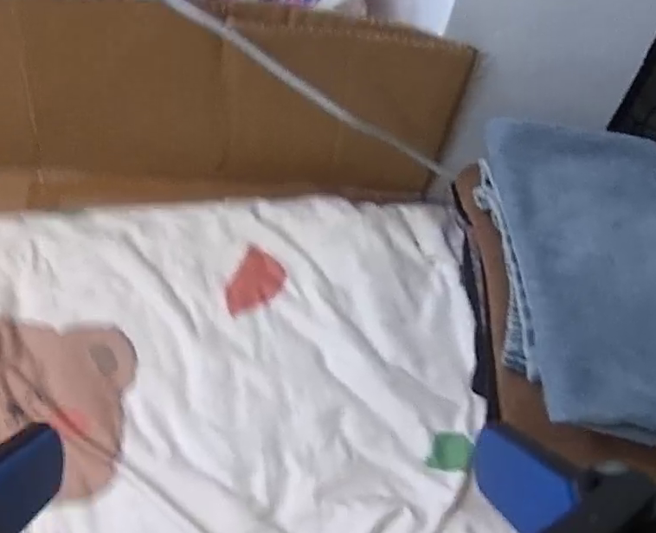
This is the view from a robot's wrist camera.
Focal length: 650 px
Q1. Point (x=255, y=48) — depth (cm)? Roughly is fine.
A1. About 56 centimeters.

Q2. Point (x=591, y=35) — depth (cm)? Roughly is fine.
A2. About 60 centimeters.

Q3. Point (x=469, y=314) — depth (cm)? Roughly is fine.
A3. About 62 centimeters.

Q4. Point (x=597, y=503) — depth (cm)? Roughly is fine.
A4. About 8 centimeters.

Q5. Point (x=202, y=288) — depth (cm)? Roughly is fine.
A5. About 61 centimeters.

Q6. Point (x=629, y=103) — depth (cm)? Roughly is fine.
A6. About 83 centimeters.

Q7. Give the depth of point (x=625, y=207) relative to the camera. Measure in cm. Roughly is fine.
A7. About 57 centimeters.

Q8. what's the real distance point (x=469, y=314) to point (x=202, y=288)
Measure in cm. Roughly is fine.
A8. About 26 centimeters.

